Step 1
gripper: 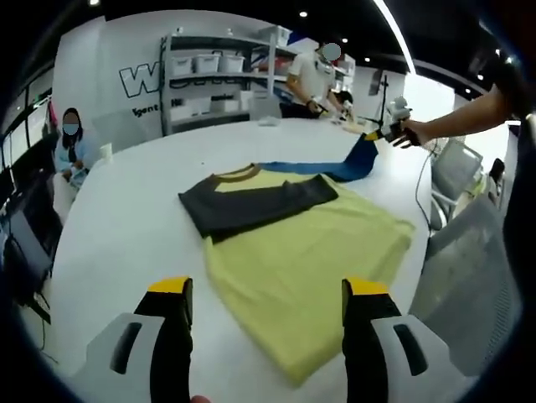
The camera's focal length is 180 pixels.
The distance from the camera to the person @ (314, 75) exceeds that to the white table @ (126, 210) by 96.8 cm.
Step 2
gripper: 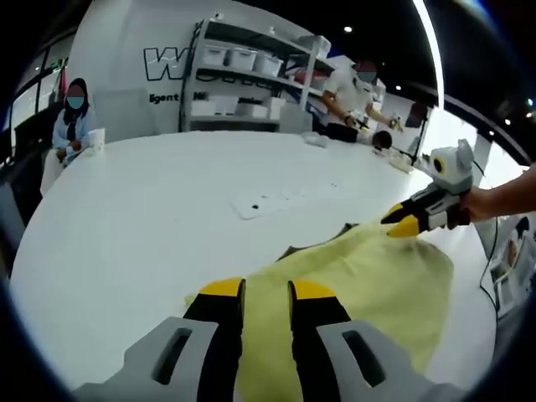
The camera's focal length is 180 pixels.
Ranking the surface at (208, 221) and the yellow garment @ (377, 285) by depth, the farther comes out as the surface at (208, 221).
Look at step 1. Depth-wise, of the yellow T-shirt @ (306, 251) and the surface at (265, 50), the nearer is the yellow T-shirt @ (306, 251).
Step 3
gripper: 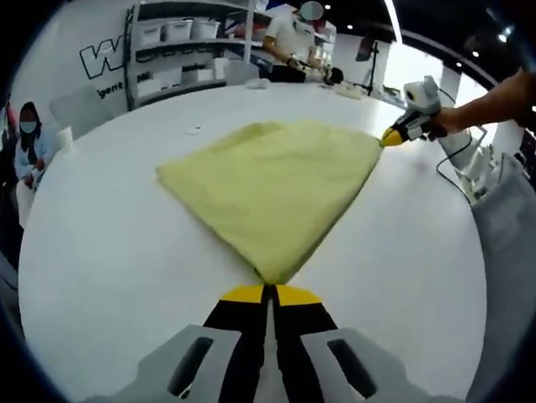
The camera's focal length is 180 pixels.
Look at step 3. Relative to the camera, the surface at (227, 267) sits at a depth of 13.3 cm.
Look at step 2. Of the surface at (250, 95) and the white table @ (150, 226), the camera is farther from the surface at (250, 95).
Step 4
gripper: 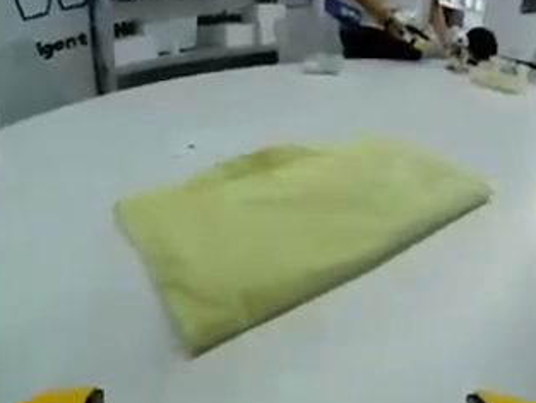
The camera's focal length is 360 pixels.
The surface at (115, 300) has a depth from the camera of 24.5 cm.
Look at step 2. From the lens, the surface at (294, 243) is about 21.9 cm away.
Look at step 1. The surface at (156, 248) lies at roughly 23.1 cm from the camera.
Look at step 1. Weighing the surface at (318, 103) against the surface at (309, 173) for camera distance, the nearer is the surface at (309, 173).
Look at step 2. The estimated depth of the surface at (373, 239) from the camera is 24.1 cm.
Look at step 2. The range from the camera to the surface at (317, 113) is 310.1 cm.
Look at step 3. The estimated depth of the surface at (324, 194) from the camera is 18.9 cm.
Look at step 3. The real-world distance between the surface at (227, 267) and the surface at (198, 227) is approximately 5.0 cm.
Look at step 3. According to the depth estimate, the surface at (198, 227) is 16.0 cm from the camera.
